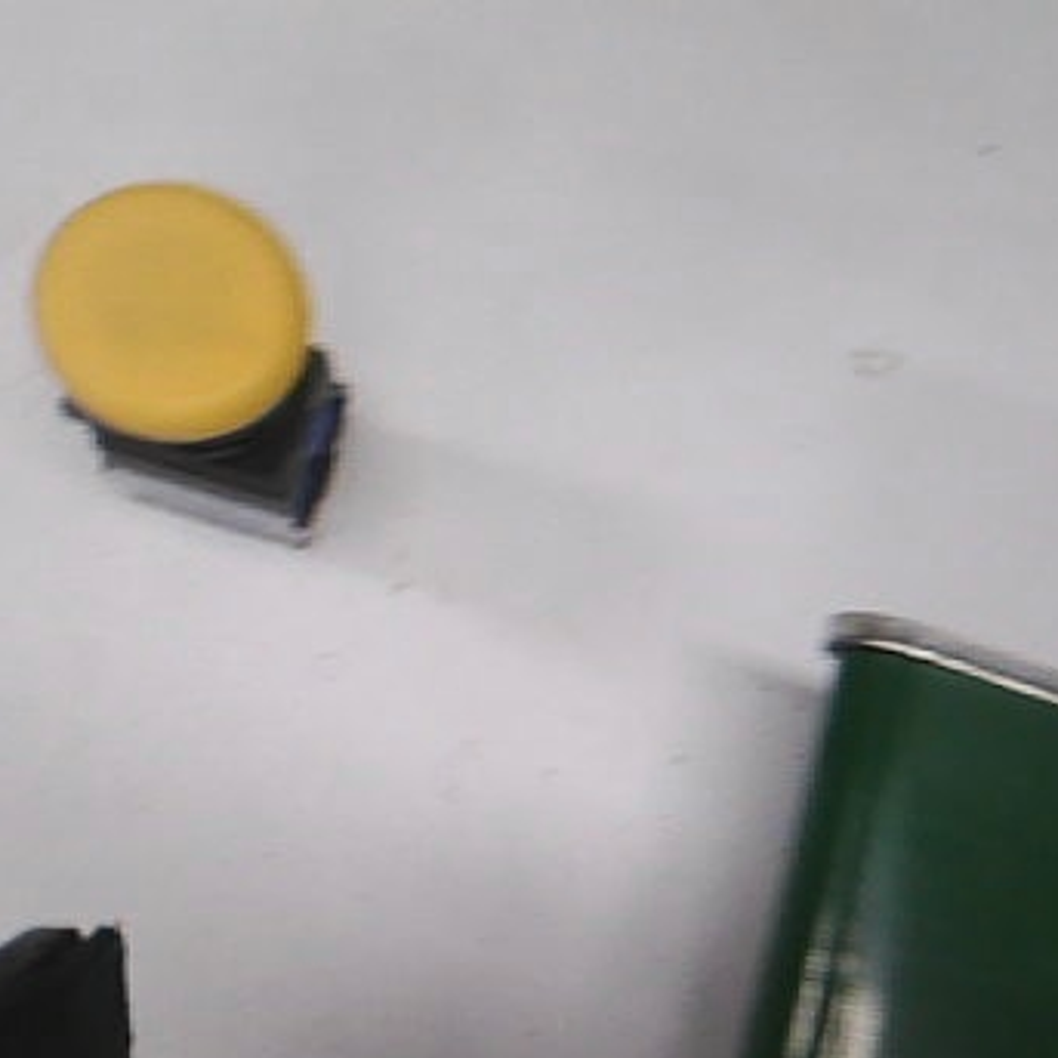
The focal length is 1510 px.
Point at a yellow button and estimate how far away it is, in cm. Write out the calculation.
Pixel: (171, 291)
Edge pixels: (113, 192), (231, 429)
Apparent span = √((231 - 113)² + (429 - 192)²) = 265 px
True span ≈ 3.8 cm
Distance = focal length × true span / apparent span = 1510 × 3.8 / 265 = 21.7 cm
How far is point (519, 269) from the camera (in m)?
0.299
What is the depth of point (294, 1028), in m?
0.268
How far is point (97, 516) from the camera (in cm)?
27.9
